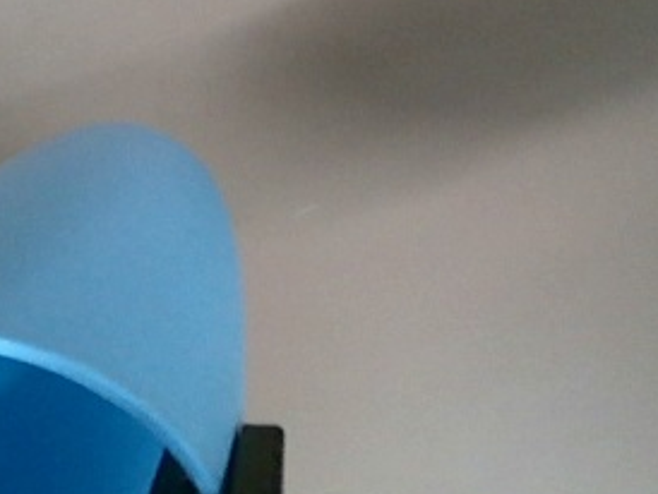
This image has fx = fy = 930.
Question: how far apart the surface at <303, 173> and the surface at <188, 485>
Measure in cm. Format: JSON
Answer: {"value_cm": 23.2}

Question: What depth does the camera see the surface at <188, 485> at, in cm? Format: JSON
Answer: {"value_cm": 14.0}

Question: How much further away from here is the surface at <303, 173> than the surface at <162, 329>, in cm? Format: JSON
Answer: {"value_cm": 21.6}

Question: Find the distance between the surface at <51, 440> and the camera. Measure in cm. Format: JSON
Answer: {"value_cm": 20.5}

